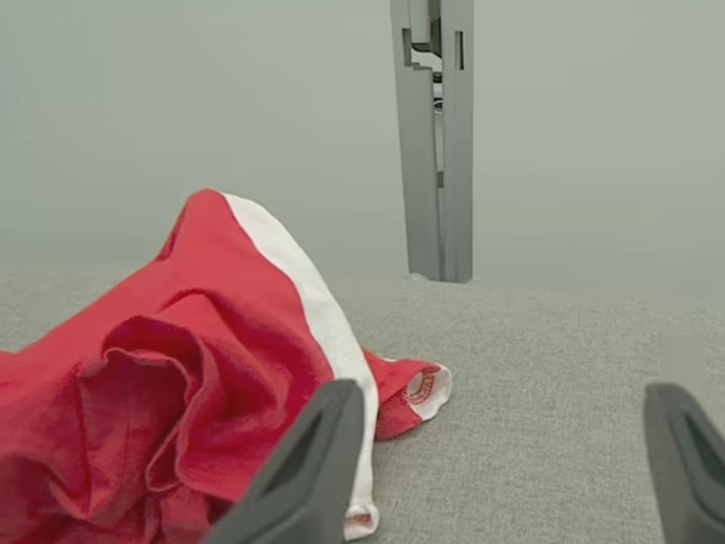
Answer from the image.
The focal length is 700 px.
Depth reading at pixel (97, 96) in inches? A rough figure will do. Reply in plain English. The range from the camera to pixel (97, 96) is 34 inches.
Compare the depth of pixel (361, 257) and pixel (204, 252). Which is farther? Reply in plain English. Of pixel (361, 257) and pixel (204, 252), the one sitting further away is pixel (361, 257).
Which one is deeper in the image, pixel (331, 247) or pixel (465, 380)? Reply in plain English. Depth comparison of pixel (465, 380) and pixel (331, 247): the farther is pixel (331, 247).
Give me the range from the camera to pixel (640, 299). [inches] A rough figure will do. Reply in plain English. Along the camera's viewing axis, pixel (640, 299) is 17 inches out.
Range to pixel (585, 306) in inches? A rough figure will do. Reply in plain English. Pixel (585, 306) has a depth from the camera of 17 inches.
What's the as-the-crow-flies distance from pixel (361, 257) to pixel (585, 306) in inches? A rough figure will do. Reply in plain English. Measured point to point, pixel (361, 257) and pixel (585, 306) are 17 inches apart.
